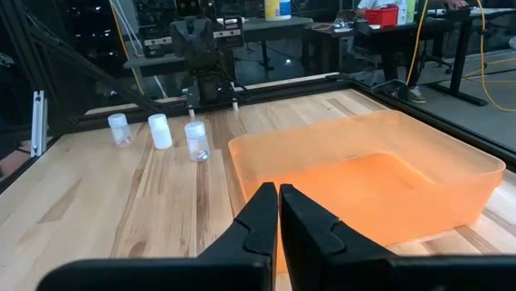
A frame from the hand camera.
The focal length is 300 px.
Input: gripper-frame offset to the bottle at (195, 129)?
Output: left 0.104 m, down 0.088 m and forward 0.360 m
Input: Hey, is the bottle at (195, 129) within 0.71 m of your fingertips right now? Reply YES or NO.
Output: YES
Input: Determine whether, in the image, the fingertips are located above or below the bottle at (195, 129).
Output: below
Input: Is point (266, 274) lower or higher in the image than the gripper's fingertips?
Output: lower
